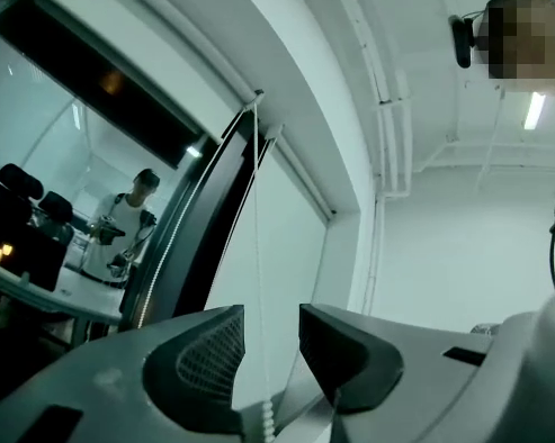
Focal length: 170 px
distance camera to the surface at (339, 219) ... 107.5cm
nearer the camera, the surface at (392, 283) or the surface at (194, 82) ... the surface at (194, 82)
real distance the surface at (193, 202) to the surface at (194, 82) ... 34.0cm
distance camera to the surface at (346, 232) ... 101.8cm
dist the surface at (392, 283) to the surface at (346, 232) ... 123.5cm
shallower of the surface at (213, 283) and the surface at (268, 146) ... the surface at (213, 283)
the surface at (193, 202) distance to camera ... 41.9cm
